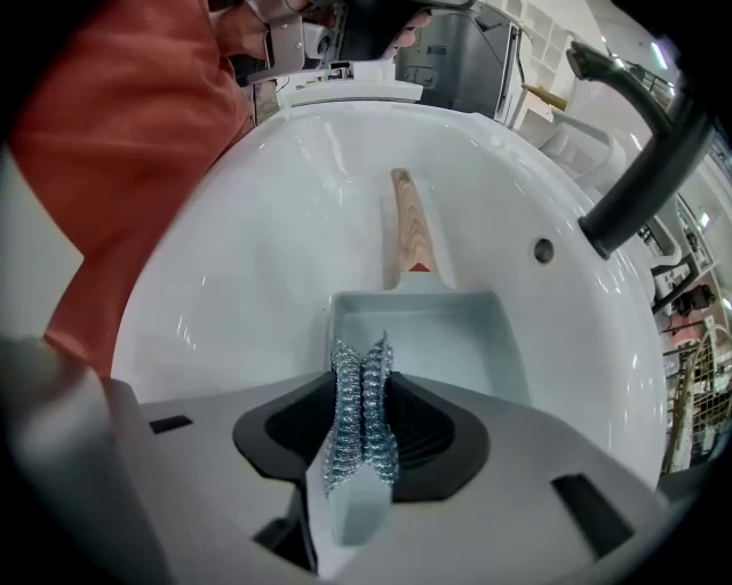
The square pale grey pan seen at (424, 331) appears at a camera distance of 15.8 centimeters.
The depth at point (383, 398) is 8.5 centimeters.
The estimated depth of the steel-wool scrubber seen at (360, 400) from the camera is 8.6 centimeters.
